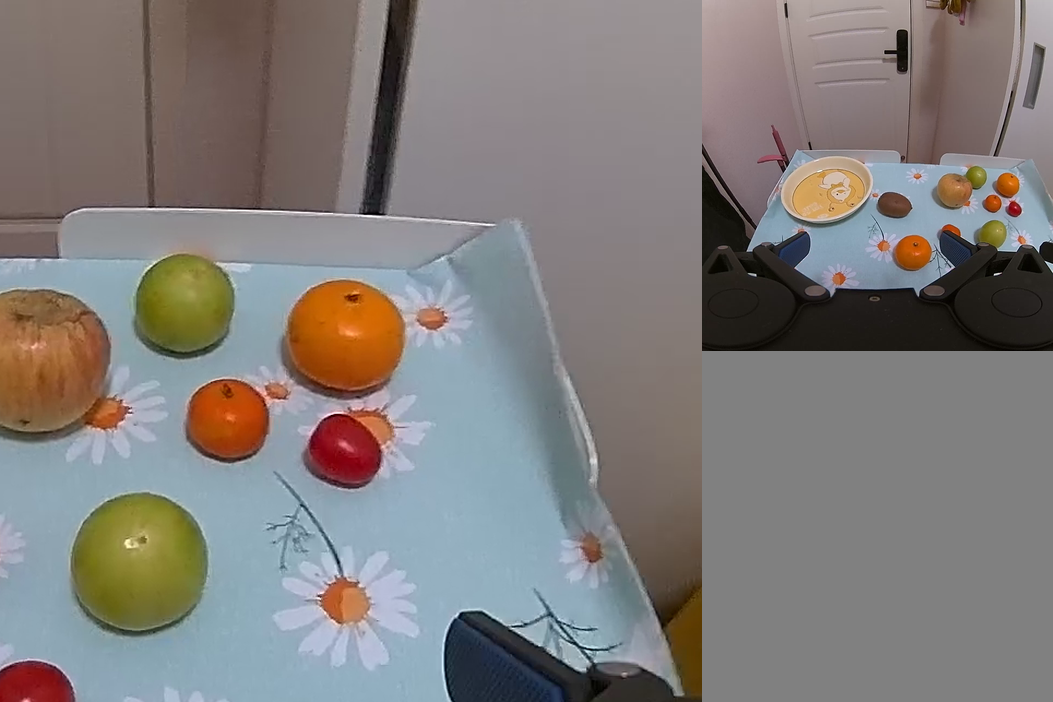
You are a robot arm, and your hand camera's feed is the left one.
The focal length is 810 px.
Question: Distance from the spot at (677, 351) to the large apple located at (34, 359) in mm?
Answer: 569 millimeters

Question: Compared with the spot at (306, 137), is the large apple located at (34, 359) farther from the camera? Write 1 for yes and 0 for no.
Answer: 0

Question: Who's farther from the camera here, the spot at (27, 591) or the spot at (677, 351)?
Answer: The spot at (677, 351)

